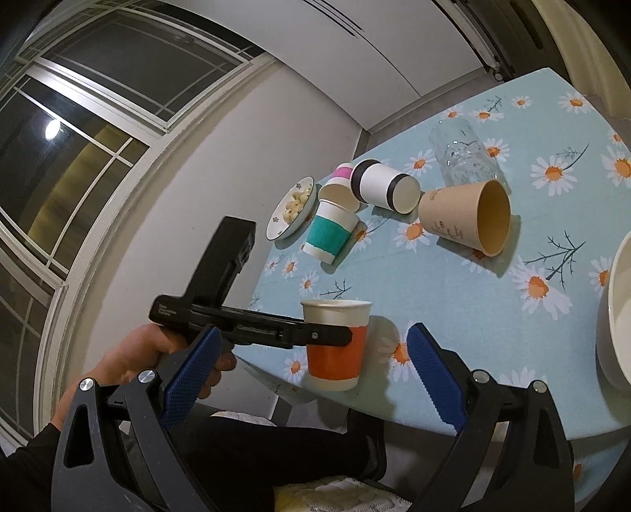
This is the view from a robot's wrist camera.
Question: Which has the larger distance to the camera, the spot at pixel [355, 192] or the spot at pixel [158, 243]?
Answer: The spot at pixel [158, 243].

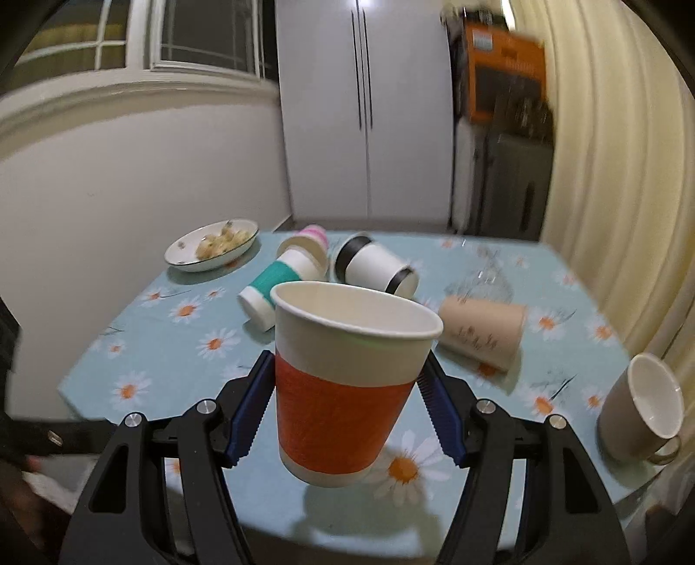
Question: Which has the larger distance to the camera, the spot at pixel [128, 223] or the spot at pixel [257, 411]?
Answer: The spot at pixel [128, 223].

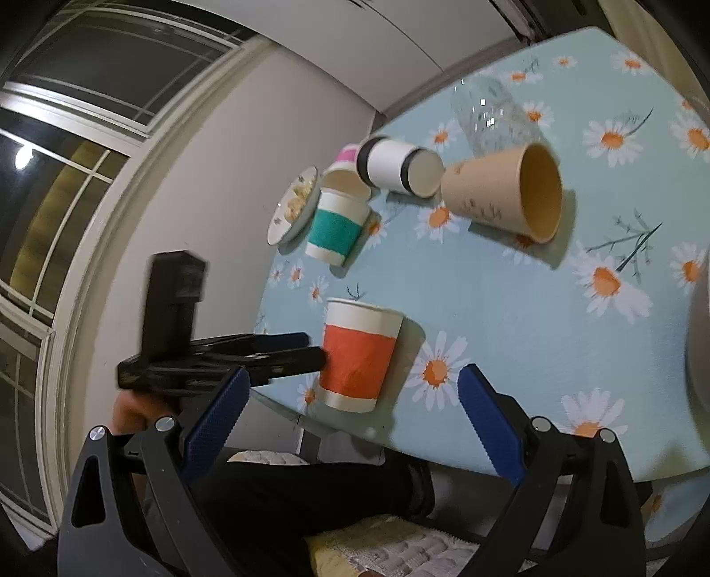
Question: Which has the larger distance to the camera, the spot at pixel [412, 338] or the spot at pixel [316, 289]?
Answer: The spot at pixel [316, 289].

